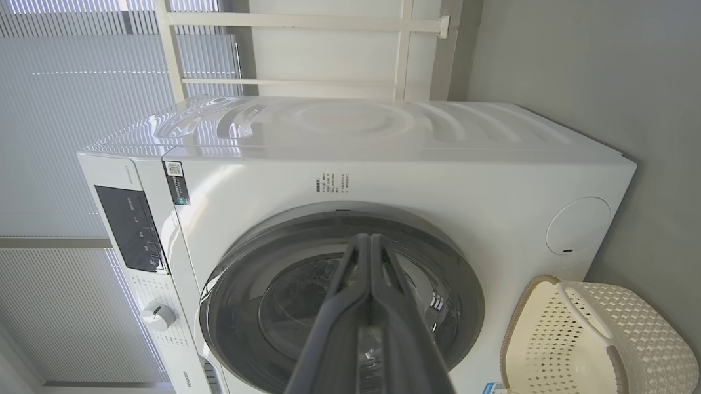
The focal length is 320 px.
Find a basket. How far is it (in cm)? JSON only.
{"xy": [590, 363], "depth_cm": 54.6}
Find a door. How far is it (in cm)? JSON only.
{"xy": [229, 304], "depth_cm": 47.8}
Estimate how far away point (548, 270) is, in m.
0.508
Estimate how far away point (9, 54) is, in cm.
101.2
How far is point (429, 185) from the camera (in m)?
0.425
